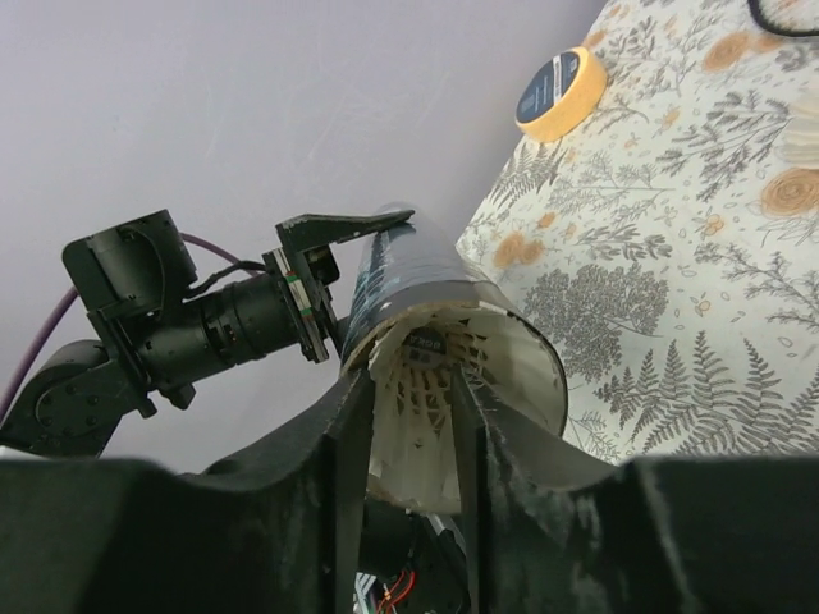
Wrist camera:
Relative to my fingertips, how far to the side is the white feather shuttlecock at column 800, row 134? 269 mm to the right
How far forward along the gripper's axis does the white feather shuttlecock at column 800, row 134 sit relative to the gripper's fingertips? around 232 mm
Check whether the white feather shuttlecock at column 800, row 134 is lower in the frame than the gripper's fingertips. no
